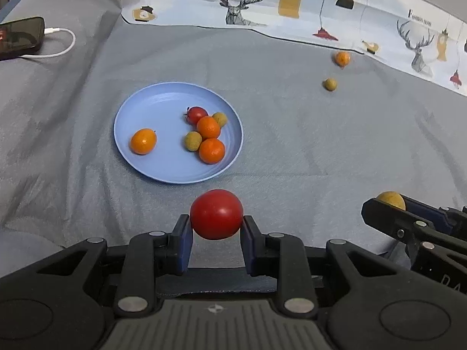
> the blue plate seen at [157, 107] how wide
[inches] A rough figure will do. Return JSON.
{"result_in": 8}
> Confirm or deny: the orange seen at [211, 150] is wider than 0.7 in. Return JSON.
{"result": true}
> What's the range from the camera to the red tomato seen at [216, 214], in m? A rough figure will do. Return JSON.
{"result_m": 0.13}
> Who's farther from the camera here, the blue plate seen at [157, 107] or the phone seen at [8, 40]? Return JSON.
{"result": "blue plate"}
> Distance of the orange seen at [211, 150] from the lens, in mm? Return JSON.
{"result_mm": 395}
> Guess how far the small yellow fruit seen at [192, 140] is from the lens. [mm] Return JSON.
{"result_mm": 403}
